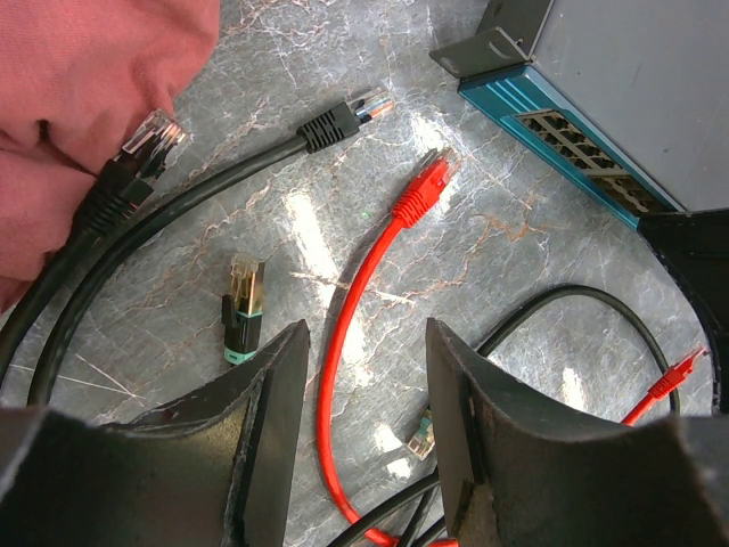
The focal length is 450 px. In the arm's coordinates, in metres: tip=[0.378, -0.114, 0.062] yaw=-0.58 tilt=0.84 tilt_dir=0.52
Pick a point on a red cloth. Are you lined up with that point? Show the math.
Red cloth: at (89, 65)
Where the gripper would land if it went straight down: (311, 300)
Error right in the image ≈ -0.073 m
Error up in the image ≈ 0.077 m
Image right, in the arm's axes = (cos(yaw), sin(yaw)) = (cos(-0.58), sin(-0.58)) = (0.836, -0.548)
Image up, in the arm's axes = (-sin(yaw), cos(yaw)) = (0.548, 0.836)
Move = error right × image right + error up × image up = -0.073 × (0.836, -0.548) + 0.077 × (0.548, 0.836) = (-0.019, 0.104) m
Goal = tip + move = (0.378, -0.114) + (-0.019, 0.104) = (0.359, -0.010) m
Length of the move = √((-0.019)² + 0.104²) = 0.106 m
Lined up (within 0.02 m)? 0.106 ≥ 0.02, so no
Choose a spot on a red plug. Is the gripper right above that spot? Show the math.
Red plug: at (424, 190)
Where the gripper would land if it went straight down: (311, 300)
Error right in the image ≈ 0.051 m
Error up in the image ≈ 0.048 m
Image right, in the arm's axes = (cos(yaw), sin(yaw)) = (cos(-0.58), sin(-0.58)) = (0.836, -0.548)
Image up, in the arm's axes = (-sin(yaw), cos(yaw)) = (0.548, 0.836)
Move = error right × image right + error up × image up = 0.051 × (0.836, -0.548) + 0.048 × (0.548, 0.836) = (0.069, 0.012) m
Goal = tip + move = (0.378, -0.114) + (0.069, 0.012) = (0.447, -0.102) m
Length of the move = √(0.069² + 0.012²) = 0.070 m
Lined up (within 0.02 m)? 0.070 ≥ 0.02, so no
